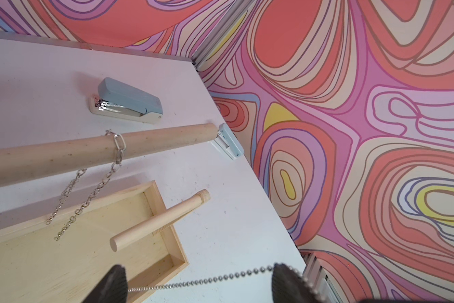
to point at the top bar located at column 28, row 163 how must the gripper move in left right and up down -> Left 8.7 cm, up 2.8 cm.
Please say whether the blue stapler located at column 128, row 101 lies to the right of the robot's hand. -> No.
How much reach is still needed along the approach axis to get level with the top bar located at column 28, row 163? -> 4.0 cm.
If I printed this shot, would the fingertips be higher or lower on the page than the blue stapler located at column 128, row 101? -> Lower.
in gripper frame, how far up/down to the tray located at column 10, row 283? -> Down 16.5 cm.
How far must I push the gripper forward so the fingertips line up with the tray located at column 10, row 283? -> 10.9 cm.
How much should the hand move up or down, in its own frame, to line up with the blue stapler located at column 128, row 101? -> Down 4.0 cm.
